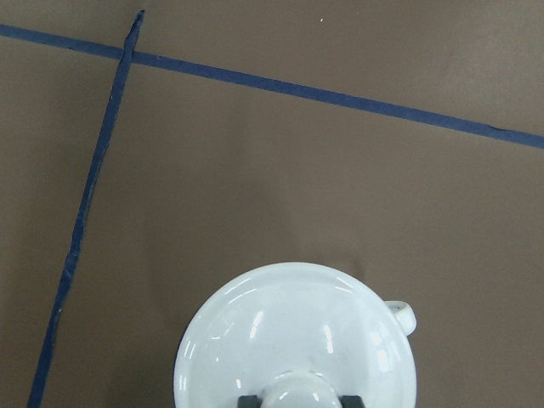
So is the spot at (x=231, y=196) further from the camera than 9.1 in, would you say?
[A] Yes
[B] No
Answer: A
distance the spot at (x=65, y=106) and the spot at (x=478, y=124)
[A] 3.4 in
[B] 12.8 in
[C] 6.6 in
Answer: B
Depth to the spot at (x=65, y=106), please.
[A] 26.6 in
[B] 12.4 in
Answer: B
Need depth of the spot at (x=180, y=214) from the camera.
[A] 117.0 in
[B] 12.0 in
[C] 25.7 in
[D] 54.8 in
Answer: B
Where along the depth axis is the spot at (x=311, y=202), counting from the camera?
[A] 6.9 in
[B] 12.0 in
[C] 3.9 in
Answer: B
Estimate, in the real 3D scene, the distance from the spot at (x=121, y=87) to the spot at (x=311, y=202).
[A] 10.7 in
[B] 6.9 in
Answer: B
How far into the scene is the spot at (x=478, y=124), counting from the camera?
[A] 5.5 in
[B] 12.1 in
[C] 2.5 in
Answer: B
